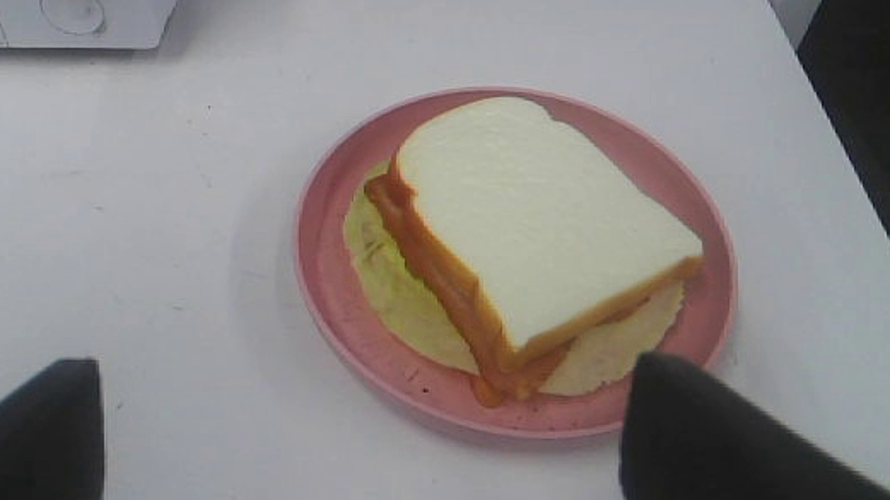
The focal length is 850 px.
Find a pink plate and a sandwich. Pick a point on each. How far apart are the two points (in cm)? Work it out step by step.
Pink plate: pixel (434, 389), depth ≈ 38.1 cm
Sandwich: pixel (547, 261), depth ≈ 37.1 cm
Difference in the image plane ≈ 7.5 cm
Depth difference = 38.1 - 37.1 = 1.0 cm
Total distance = √(difference in the image plane² + depth difference²) = √(7.5² + 1.0²) = 7.6 cm
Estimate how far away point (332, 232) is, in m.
0.431
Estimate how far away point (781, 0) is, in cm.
57.5
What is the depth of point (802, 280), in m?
0.430
